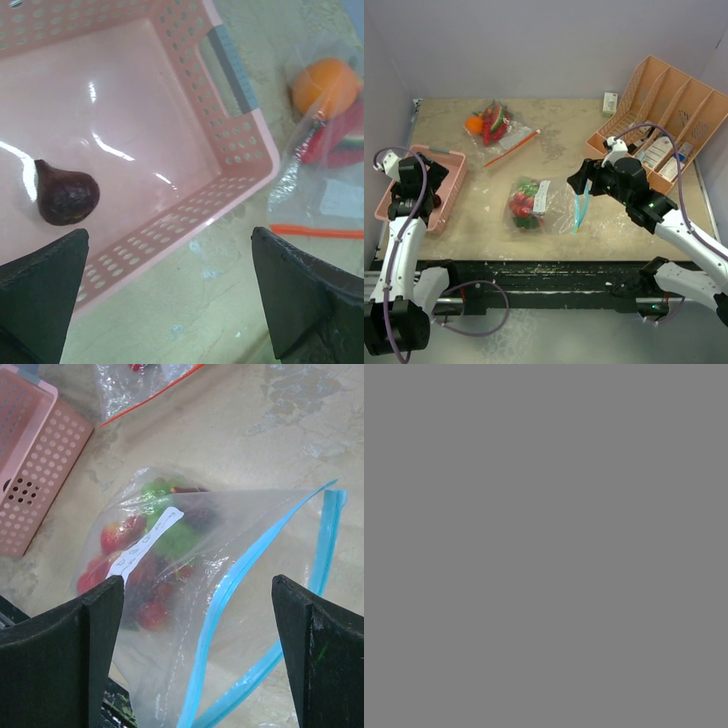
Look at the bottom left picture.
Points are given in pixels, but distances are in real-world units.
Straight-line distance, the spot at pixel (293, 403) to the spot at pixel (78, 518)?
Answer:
around 361 mm
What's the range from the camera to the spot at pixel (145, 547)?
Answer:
around 270 mm
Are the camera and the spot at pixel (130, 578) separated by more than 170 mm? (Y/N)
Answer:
Y
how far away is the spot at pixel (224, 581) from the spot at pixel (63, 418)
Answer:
around 410 mm
